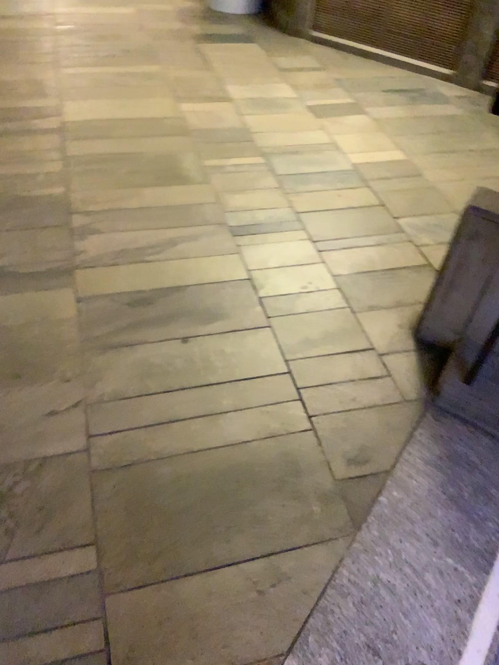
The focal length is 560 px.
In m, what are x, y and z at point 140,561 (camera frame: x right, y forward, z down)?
(-0.24, 1.25, 0.53)

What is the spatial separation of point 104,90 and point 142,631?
280 centimetres

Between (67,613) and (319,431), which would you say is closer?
(67,613)

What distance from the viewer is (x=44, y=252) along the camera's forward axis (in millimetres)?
2029

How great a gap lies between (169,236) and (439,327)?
1.06 m

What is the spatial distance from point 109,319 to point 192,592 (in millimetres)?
899

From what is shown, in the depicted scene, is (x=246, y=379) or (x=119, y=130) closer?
(x=246, y=379)

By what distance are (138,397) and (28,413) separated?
29cm

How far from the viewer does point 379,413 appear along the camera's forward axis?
162 centimetres

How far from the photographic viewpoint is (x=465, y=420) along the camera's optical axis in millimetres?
1597

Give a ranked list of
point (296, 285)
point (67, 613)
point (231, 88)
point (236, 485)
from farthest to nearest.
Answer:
point (231, 88)
point (296, 285)
point (236, 485)
point (67, 613)

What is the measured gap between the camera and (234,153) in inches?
106

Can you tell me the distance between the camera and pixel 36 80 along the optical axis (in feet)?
10.2

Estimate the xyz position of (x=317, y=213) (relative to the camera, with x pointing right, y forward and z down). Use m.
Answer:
(0.29, 2.36, -0.48)

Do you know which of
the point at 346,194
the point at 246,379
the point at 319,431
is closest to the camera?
the point at 319,431

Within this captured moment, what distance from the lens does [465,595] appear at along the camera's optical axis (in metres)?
1.26

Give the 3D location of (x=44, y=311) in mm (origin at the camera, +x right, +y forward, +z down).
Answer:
(-663, 1804, -45)

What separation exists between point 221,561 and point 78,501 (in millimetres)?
373

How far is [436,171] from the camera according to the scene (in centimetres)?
270

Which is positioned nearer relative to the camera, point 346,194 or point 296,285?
point 296,285

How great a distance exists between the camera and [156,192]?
7.78 feet

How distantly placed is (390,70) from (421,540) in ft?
10.5

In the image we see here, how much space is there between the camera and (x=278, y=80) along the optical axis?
11.2 feet
